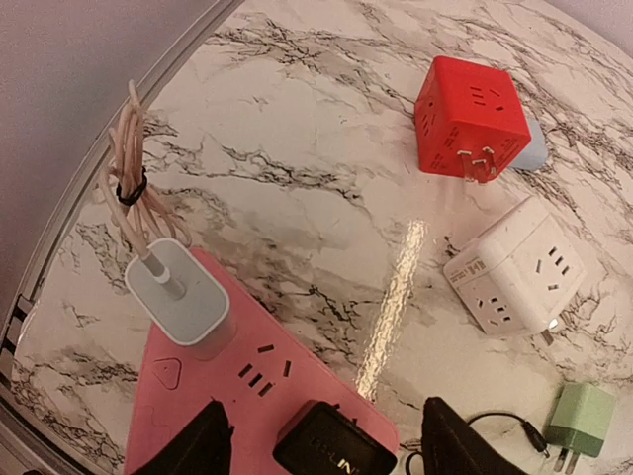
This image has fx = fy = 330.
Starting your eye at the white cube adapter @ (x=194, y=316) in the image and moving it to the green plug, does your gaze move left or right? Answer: Right.
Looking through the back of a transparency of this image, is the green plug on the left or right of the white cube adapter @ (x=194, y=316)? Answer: Left.
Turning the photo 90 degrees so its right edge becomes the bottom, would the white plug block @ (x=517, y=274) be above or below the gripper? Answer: Below.
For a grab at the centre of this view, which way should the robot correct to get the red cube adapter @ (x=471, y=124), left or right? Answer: Right.
